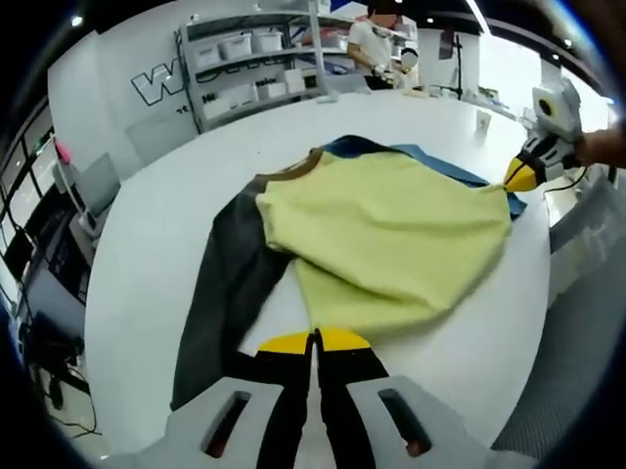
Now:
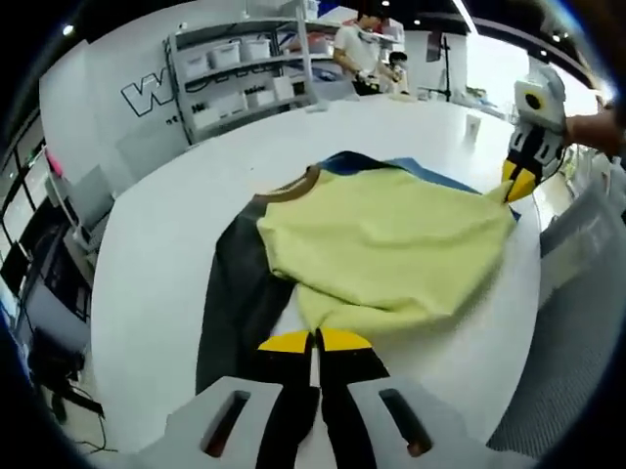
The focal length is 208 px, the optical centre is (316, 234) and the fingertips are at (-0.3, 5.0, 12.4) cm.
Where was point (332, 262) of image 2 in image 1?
[332, 239]
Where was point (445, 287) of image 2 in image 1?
[446, 278]
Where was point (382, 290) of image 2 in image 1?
[382, 274]
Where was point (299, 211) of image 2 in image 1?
[299, 190]
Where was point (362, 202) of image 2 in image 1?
[364, 183]
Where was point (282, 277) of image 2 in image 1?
[278, 249]
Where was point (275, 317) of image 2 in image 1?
[267, 290]
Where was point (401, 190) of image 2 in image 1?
[403, 173]
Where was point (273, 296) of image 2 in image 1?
[267, 270]
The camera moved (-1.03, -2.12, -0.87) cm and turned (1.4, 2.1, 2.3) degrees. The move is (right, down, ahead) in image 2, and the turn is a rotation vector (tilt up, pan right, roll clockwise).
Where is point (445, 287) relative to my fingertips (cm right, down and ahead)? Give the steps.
Same point in image 1: (446, 278)
Lens distortion: too large to triangulate
Depth ≈ 15.6 cm
Right of the camera ≈ 11.5 cm
Down from the camera ≈ 4.8 cm
From the fingertips = (right, down, depth) − fingertips = (11.5, 4.8, 15.6) − (-0.3, 5.0, 12.4) = (11.8, -0.2, 3.2) cm
If I closed now, would that point be between the fingertips? no
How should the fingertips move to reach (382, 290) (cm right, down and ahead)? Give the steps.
Same point in image 1: (382, 274)
Lens distortion: too large to triangulate
Depth ≈ 17.4 cm
Right of the camera ≈ 5.9 cm
Down from the camera ≈ 5.0 cm
From the fingertips = (right, down, depth) − fingertips = (5.9, 5.0, 17.4) − (-0.3, 5.0, 12.4) = (6.2, 0.0, 5.0) cm
If I closed now, would that point be between the fingertips? no
